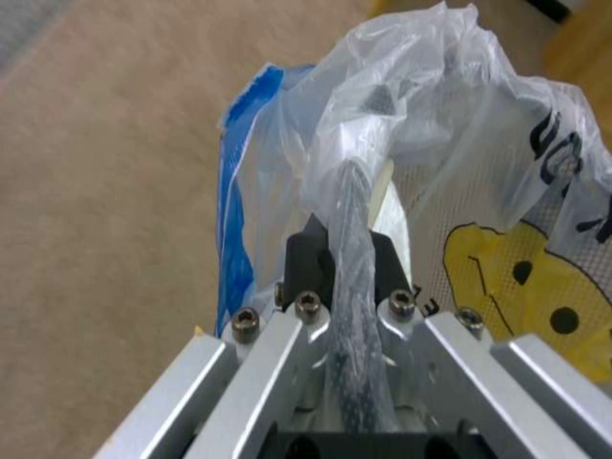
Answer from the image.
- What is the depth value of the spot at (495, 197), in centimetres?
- 19.2 centimetres
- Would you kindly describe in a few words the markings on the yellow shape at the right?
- Black outline and round black dots
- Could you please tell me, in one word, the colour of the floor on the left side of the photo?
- Brown
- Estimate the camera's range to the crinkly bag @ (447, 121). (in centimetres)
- 16.3 centimetres
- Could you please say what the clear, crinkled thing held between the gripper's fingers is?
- It is a thin, see-through plastic bag.
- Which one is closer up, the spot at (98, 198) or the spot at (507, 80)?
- The spot at (507, 80)
